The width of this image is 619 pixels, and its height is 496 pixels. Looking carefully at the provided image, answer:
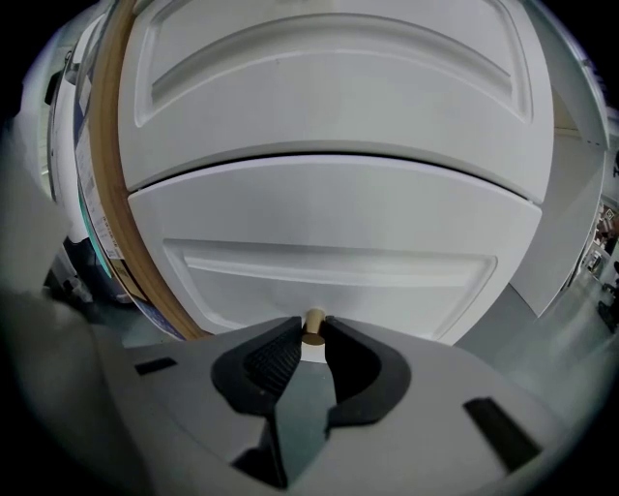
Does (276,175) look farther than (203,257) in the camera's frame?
No

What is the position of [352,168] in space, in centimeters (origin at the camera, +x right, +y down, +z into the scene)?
(1.8, -3.6, 6.1)

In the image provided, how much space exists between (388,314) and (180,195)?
0.180 metres

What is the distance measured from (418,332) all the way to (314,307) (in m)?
0.129

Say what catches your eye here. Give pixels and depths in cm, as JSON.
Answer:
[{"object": "small tan drawer knob", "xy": [314, 324], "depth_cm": 10.7}]

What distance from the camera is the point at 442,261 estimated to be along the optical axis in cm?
8.1

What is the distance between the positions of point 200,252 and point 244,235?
0.051 meters

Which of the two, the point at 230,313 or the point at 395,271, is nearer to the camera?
the point at 395,271

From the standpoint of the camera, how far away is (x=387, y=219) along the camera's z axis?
0.232 feet

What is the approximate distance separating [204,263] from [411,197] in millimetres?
150

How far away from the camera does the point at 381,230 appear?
74 millimetres

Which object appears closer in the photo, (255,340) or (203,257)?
(255,340)

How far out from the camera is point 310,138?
56 millimetres

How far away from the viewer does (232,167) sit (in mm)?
65

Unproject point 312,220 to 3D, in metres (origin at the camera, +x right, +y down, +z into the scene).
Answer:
(0.000, -0.014, 0.075)

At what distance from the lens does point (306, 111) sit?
4.8cm

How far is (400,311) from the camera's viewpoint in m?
0.106

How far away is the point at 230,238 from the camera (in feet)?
0.286
